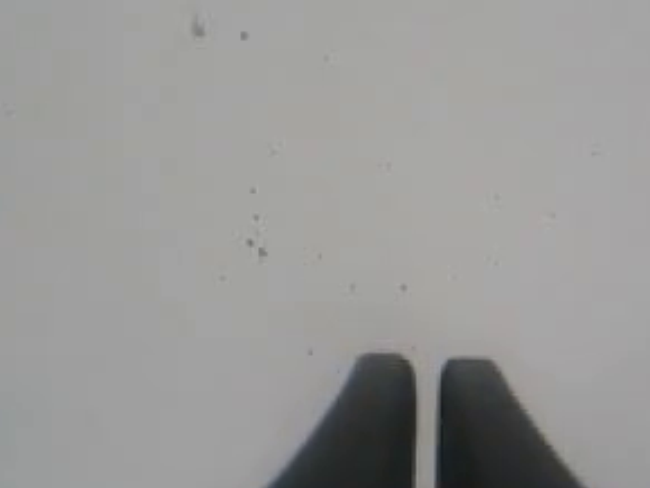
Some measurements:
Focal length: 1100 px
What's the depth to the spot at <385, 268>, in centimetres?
Approximately 68 centimetres
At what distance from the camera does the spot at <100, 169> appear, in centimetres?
Approximately 67 centimetres
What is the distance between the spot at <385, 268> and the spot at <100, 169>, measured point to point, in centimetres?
Approximately 18 centimetres
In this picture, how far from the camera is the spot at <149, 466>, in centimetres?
Approximately 70 centimetres
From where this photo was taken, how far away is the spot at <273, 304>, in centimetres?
Approximately 69 centimetres
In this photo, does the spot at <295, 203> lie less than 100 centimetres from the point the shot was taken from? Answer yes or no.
Yes
